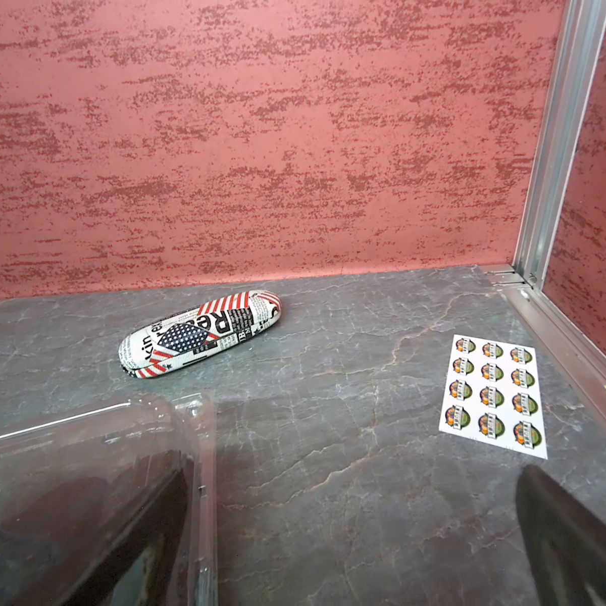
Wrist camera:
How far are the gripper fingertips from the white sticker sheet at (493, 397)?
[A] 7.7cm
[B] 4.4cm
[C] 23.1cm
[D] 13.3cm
C
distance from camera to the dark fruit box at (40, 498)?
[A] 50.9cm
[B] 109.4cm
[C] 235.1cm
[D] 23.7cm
D
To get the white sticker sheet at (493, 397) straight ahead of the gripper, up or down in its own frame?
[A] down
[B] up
A
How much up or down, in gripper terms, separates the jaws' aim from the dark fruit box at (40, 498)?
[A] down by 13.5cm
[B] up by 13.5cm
A
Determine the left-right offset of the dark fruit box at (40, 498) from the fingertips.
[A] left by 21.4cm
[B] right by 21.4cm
A
